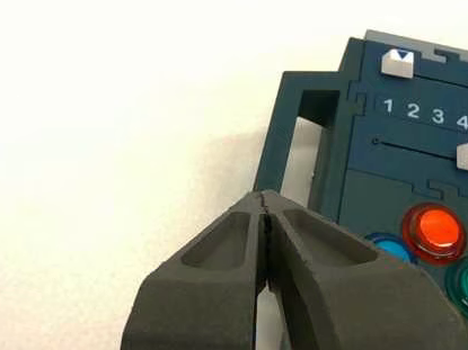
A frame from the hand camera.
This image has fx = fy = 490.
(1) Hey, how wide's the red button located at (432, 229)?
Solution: 3 cm
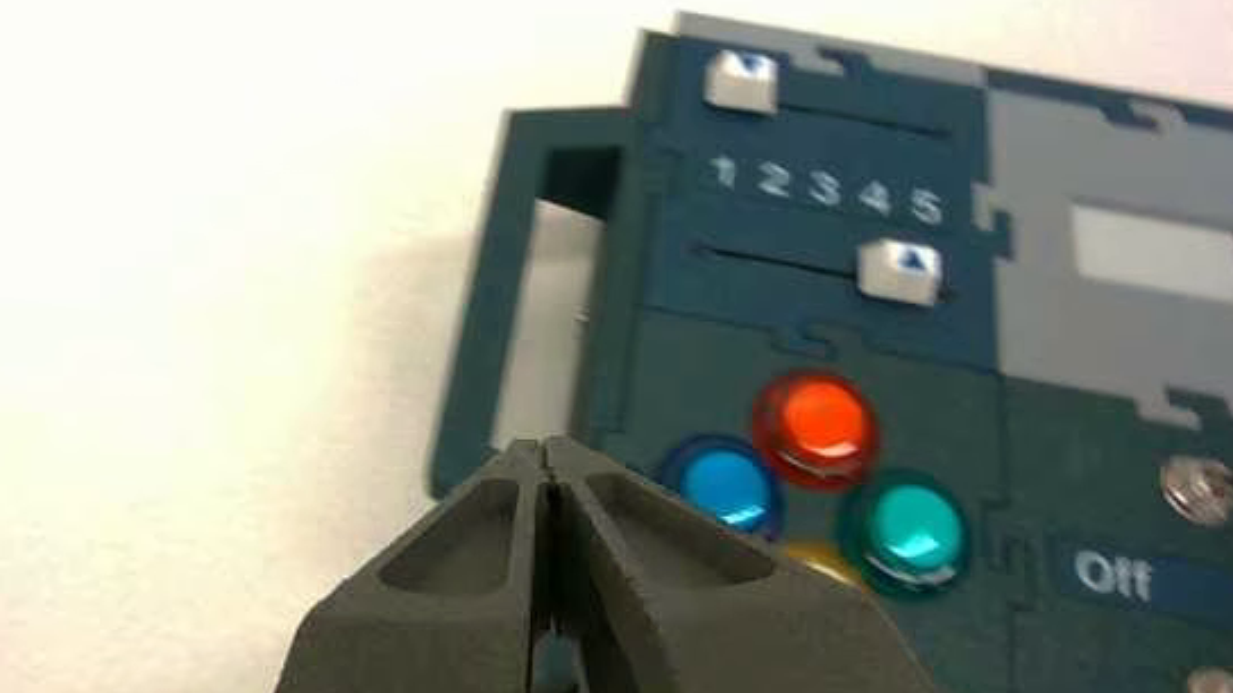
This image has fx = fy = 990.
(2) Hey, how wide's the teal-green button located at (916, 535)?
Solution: 2 cm
